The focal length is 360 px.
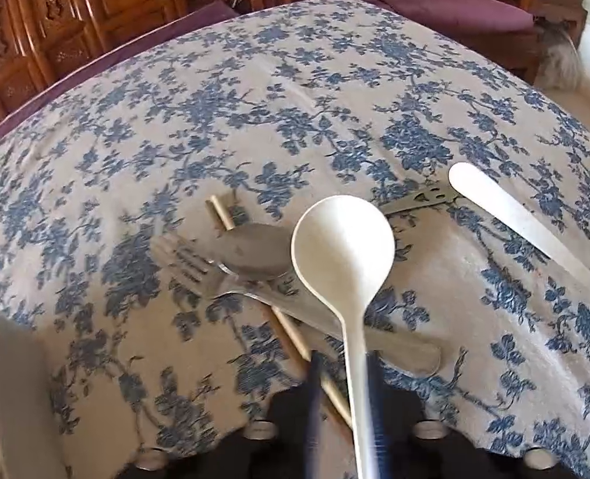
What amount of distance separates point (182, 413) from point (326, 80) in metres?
0.320

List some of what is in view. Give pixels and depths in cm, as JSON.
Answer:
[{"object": "white ladle-shaped spoon", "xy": [343, 249], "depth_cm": 18.4}, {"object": "metal spoon", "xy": [253, 249], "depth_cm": 20.6}, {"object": "metal fork", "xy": [189, 261], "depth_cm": 22.4}]

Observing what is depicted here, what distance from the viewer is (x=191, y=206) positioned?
25.5cm

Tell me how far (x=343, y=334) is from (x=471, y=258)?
9.5cm

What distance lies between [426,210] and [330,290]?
3.64 inches

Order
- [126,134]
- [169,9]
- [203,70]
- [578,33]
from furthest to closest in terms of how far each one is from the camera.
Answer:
1. [578,33]
2. [169,9]
3. [203,70]
4. [126,134]

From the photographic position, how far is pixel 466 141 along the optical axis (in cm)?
26.2

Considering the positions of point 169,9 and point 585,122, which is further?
point 585,122

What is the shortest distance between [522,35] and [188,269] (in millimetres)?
1127

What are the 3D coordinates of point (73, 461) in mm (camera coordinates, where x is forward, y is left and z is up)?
(152, 139, -124)

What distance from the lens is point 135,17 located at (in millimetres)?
914

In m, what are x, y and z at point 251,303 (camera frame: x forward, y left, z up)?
(0.200, 0.025, -0.036)

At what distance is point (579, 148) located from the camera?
0.249 metres

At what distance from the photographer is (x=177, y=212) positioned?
25.3 centimetres

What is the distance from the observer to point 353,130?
0.923 ft

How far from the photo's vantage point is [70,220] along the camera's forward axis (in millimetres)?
272

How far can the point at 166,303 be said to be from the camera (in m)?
0.208

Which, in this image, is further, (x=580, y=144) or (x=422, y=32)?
(x=422, y=32)
